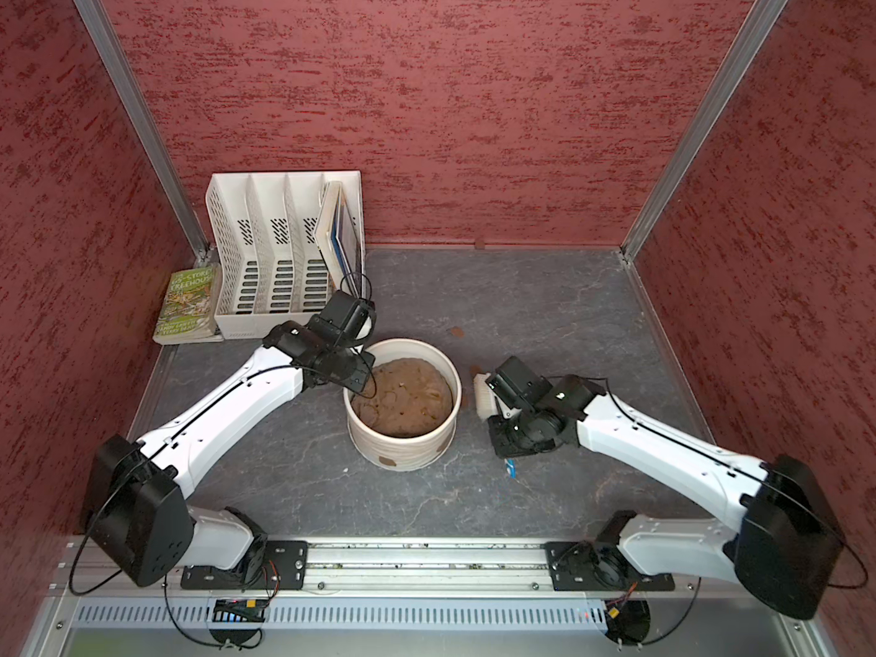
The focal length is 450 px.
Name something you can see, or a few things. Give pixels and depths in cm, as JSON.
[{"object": "white ceramic pot with mud", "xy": [402, 417], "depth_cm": 80.8}, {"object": "book in organizer", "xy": [338, 237], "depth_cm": 91.0}, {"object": "aluminium base rail", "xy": [486, 574], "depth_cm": 75.4}, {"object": "white plastic file organizer", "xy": [268, 268], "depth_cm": 117.6}, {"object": "green paperback book", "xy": [188, 314], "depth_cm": 104.4}]
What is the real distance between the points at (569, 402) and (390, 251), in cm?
74.5
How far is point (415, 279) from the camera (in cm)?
116.9
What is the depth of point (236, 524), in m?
0.63
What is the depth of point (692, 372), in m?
1.02
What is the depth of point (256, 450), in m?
0.88
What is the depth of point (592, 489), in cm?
84.3
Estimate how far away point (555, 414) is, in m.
0.57
